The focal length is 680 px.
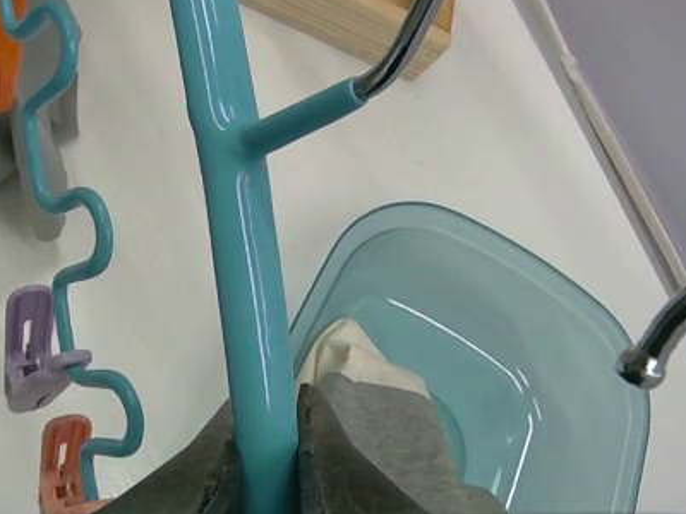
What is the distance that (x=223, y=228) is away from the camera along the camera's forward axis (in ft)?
0.342

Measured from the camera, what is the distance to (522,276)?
18.20 inches

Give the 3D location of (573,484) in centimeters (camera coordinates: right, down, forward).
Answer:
(15.7, 15.5, 45.8)

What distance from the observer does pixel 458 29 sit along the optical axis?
62.0cm

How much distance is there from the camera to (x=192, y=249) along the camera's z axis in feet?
1.456

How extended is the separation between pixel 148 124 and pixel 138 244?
0.281ft

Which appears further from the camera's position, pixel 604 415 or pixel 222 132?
pixel 604 415

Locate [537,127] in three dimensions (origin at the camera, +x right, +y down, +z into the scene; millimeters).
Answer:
(173, -115, 629)

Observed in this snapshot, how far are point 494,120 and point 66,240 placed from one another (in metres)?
0.377

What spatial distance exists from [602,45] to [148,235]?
1.576 feet

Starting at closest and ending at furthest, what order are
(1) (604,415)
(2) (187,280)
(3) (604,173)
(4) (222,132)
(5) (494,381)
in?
(4) (222,132) < (2) (187,280) < (1) (604,415) < (5) (494,381) < (3) (604,173)

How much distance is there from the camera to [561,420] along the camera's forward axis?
48.7cm

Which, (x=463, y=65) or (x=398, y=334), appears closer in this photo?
(x=398, y=334)

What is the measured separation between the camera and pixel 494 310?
0.484 meters

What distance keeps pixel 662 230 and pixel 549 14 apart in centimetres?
23.6

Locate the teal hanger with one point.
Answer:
(215,155)

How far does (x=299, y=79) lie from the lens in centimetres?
52.4

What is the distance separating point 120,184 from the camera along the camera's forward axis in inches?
17.10
